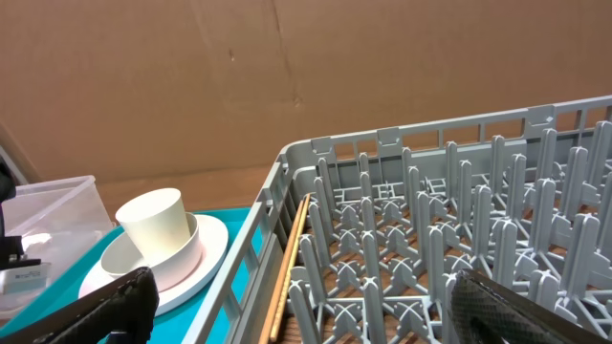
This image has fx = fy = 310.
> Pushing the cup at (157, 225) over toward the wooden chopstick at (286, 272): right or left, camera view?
right
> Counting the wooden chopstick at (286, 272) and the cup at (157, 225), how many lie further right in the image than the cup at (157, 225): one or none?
one
